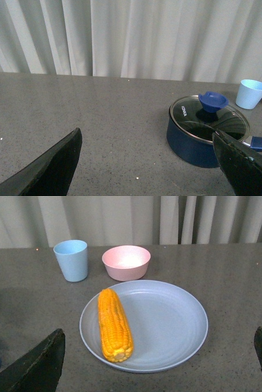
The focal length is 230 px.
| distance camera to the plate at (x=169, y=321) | 42.4 cm. |
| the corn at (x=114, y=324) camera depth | 36.4 cm. |
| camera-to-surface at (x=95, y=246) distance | 70.1 cm. |
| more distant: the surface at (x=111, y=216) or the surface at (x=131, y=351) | The surface at (x=111, y=216). |
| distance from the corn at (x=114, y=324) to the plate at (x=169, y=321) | 11.3 cm. |
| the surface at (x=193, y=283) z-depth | 52.9 cm. |
